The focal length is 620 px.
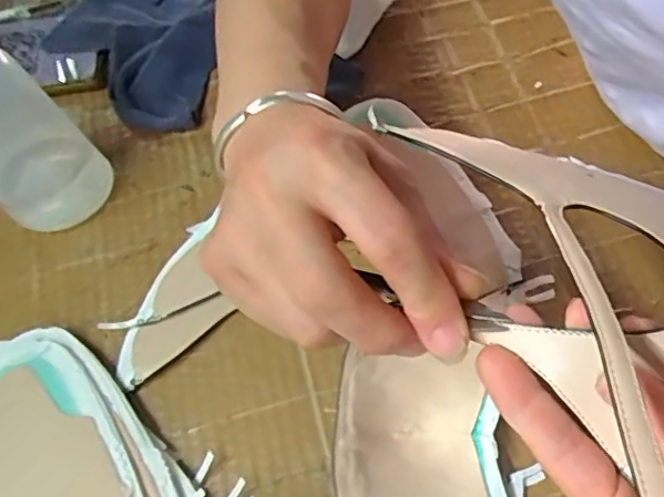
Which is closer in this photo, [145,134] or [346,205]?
[346,205]

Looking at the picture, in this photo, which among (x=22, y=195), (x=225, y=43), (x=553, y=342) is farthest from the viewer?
(x=22, y=195)

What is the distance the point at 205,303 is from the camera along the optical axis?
1.188 ft

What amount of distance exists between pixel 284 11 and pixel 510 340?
0.200m

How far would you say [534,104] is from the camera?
404 millimetres

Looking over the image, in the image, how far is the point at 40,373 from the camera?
0.353 m

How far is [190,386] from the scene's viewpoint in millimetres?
343

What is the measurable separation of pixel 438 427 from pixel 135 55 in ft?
1.087

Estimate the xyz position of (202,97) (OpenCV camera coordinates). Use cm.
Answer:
(-7.9, -9.6, 46.6)

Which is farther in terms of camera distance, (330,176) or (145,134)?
(145,134)

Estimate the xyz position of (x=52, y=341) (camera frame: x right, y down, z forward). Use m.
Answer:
(-0.144, 0.054, 0.365)

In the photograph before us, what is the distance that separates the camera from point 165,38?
471 mm

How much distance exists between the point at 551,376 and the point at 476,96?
0.268 metres

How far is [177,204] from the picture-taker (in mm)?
420

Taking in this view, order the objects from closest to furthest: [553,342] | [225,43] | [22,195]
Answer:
[553,342] < [225,43] < [22,195]

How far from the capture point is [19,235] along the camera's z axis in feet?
1.424

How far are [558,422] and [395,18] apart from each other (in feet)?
1.183

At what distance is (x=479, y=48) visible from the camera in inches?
17.54

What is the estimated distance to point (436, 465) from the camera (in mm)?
270

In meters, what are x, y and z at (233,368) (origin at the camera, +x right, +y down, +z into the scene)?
(-0.049, 0.066, 0.344)

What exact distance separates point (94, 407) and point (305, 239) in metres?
0.196

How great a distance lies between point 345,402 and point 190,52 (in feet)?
0.968
